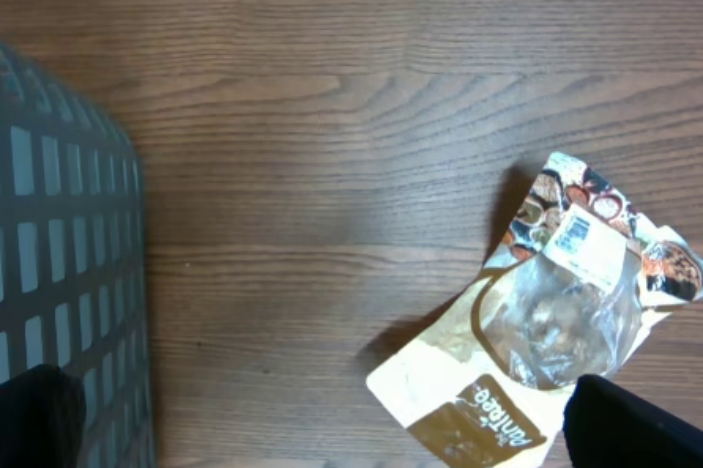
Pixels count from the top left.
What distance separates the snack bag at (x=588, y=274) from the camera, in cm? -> 32.4
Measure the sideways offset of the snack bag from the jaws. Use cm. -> 17.2 to the right
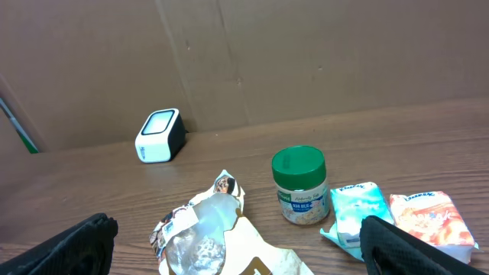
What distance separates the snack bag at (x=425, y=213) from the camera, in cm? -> 23.3
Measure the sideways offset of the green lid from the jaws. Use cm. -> 6.6 to the right
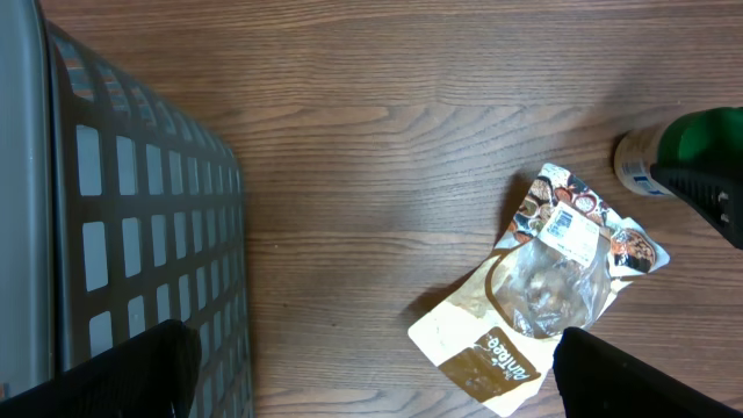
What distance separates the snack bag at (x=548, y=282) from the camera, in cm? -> 34.1
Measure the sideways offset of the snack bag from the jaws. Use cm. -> 16.0 to the right
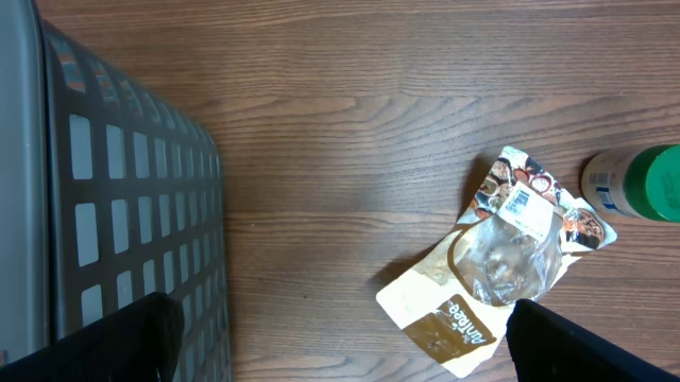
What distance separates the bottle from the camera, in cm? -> 29.2
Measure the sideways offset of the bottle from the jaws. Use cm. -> 24.8 to the right
